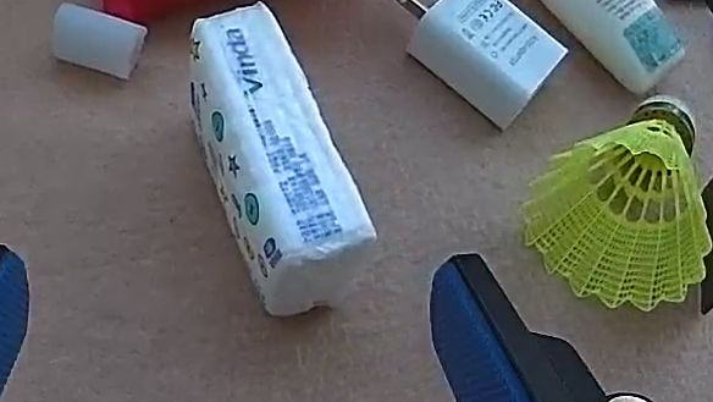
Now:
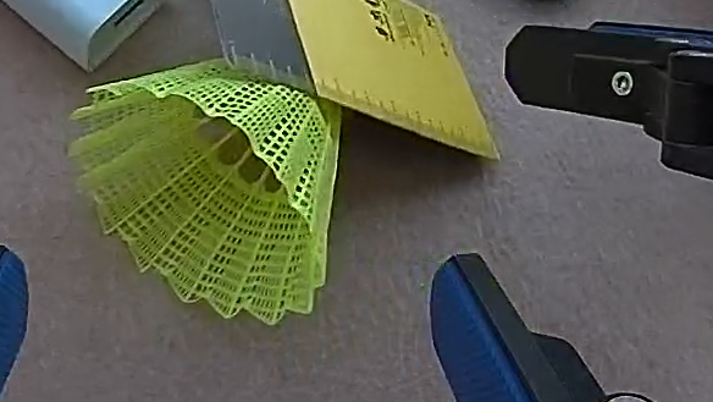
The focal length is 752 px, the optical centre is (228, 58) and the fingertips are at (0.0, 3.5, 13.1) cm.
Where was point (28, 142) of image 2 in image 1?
[468, 179]
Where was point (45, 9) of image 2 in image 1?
[482, 82]
